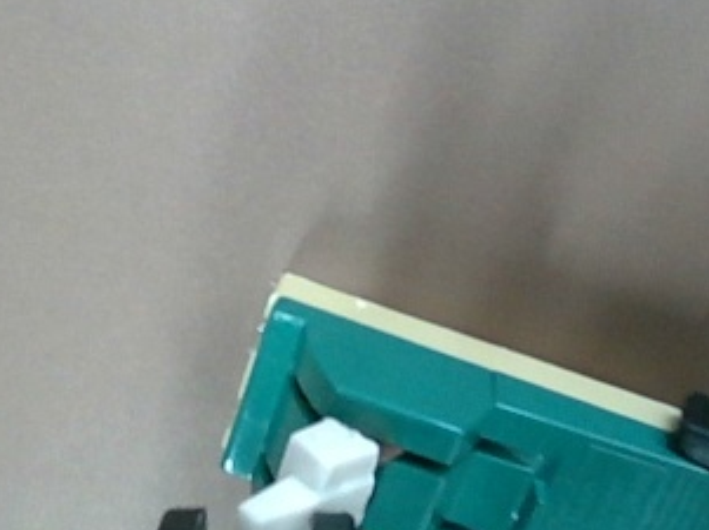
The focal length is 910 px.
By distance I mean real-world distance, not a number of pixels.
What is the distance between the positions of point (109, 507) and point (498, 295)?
119 millimetres

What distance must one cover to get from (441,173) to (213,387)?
0.079 metres

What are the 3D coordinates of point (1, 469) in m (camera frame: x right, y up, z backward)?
(-0.096, -0.056, -0.245)

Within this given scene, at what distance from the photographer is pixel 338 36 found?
0.203m

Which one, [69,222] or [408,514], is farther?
[69,222]

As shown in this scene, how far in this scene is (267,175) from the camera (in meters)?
0.214

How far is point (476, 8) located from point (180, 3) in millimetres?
67

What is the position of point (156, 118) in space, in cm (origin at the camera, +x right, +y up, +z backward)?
(-4.7, 3.4, -21.2)

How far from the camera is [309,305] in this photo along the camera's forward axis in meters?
0.204

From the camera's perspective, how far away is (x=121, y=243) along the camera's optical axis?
0.222 meters

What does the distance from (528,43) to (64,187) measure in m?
0.115

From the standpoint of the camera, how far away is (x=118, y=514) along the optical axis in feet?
0.804

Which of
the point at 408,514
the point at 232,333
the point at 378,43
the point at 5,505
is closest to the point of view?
the point at 408,514

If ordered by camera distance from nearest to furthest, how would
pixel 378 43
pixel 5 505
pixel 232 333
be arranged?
pixel 378 43, pixel 232 333, pixel 5 505

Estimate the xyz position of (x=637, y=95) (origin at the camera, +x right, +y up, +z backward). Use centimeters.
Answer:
(6.1, 3.7, -20.0)

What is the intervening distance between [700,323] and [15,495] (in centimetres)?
18.3

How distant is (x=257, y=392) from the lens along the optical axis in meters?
0.201

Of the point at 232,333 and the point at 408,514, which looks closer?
the point at 408,514

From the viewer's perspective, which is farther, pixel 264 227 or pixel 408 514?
pixel 264 227

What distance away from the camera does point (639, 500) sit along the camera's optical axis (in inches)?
7.59

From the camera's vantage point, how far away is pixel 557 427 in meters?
0.187

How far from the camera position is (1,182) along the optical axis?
0.726 feet

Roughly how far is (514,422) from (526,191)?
2.10 inches
